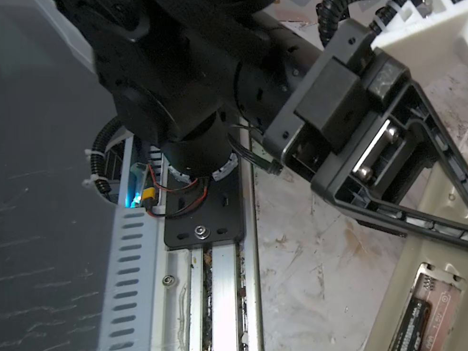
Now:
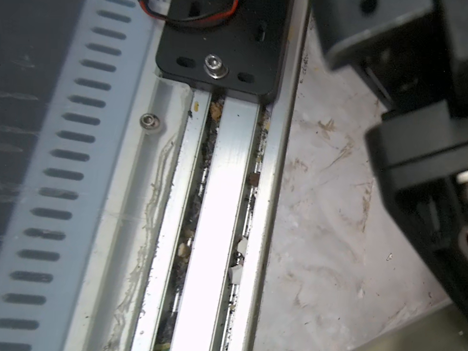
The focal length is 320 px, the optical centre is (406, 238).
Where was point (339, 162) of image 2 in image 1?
[296, 260]
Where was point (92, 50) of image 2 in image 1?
[123, 251]
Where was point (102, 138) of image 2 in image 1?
[141, 301]
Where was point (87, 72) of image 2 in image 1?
[124, 265]
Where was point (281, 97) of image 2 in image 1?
[247, 233]
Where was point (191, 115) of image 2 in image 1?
[193, 266]
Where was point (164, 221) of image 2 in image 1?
[190, 340]
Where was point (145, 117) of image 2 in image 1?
[165, 279]
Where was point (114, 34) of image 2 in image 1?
[135, 236]
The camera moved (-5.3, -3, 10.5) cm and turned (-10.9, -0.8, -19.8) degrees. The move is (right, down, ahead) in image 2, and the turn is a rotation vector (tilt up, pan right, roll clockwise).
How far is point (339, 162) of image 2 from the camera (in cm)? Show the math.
In image 1: (296, 260)
Lens distortion: small, but non-square pixels can throw off triangulation
Estimated depth ≈ 23.2 cm
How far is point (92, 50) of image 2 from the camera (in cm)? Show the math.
In image 1: (123, 251)
Lens distortion: small, but non-square pixels can throw off triangulation
Estimated depth ≈ 19.8 cm
